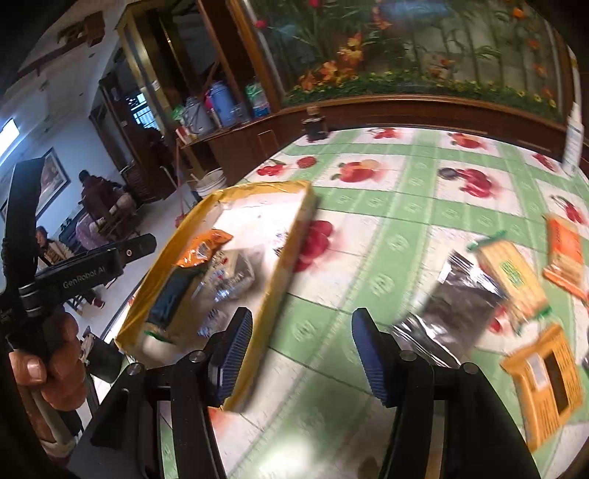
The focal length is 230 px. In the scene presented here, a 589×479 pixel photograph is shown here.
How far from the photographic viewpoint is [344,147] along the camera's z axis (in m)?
0.449

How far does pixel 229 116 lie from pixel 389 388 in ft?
5.542

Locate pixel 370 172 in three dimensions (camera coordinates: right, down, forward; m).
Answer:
(0.115, -0.135, 0.346)

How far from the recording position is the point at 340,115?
1068 millimetres

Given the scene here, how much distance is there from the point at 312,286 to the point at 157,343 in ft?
0.668

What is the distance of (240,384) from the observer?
149mm

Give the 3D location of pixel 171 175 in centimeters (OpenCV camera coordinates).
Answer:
(-211.8, -129.1, 312.7)

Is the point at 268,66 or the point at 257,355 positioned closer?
the point at 257,355

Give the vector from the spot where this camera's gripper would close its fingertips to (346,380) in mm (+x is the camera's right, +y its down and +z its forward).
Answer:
(34, 60, 22)

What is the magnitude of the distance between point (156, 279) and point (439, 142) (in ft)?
1.849

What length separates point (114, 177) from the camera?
323.3cm

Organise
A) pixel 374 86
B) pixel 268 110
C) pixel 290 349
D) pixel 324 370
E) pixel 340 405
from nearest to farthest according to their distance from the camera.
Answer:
pixel 340 405, pixel 324 370, pixel 290 349, pixel 374 86, pixel 268 110

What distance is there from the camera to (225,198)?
14.24 inches

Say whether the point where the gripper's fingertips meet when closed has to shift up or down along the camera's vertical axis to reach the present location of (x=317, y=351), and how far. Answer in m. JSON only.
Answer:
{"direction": "down", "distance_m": 0.044}

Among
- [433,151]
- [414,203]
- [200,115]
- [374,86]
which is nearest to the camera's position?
[414,203]

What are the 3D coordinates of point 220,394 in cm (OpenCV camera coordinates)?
(-2.9, 5.1, 6.7)

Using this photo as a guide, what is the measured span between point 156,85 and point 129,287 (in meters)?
1.923

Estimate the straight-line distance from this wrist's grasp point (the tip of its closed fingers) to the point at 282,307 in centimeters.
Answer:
9.2

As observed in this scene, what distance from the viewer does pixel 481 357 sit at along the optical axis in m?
0.121

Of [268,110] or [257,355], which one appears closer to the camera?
[257,355]

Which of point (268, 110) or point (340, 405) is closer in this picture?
point (340, 405)

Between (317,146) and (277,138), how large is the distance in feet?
3.296

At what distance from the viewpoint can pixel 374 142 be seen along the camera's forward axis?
436 millimetres

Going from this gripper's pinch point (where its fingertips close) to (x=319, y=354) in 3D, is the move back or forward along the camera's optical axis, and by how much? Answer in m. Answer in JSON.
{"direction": "forward", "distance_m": 0.044}

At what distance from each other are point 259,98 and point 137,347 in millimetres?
1491

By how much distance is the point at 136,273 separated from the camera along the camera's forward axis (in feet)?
6.146

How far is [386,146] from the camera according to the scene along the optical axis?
0.405 meters
